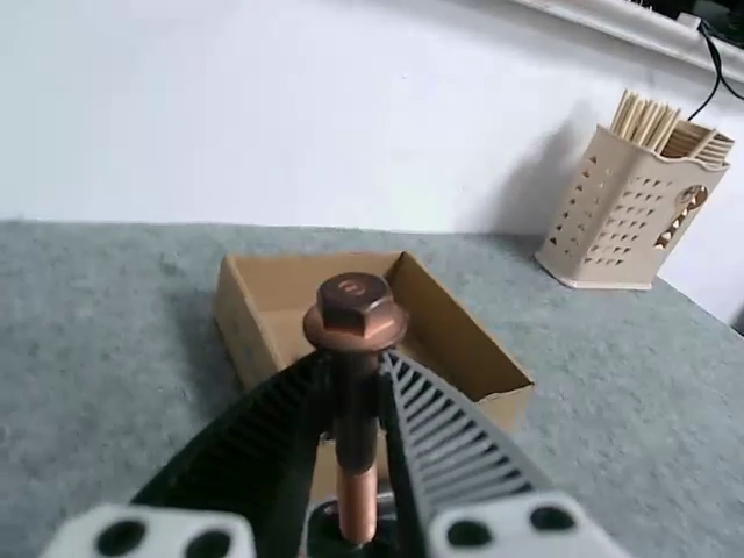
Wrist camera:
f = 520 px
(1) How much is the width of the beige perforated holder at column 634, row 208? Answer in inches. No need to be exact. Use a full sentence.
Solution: The beige perforated holder at column 634, row 208 measures 5 in across.
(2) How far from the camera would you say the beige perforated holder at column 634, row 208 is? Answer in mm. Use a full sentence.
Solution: In this image, the depth of the beige perforated holder at column 634, row 208 is roughly 534 mm.
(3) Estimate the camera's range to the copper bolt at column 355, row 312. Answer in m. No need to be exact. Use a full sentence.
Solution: The range from the camera to the copper bolt at column 355, row 312 is 0.11 m.
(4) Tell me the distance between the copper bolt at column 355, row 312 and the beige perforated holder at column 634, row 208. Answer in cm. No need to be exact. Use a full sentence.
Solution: The distance separating the copper bolt at column 355, row 312 and the beige perforated holder at column 634, row 208 is roughly 51 cm.
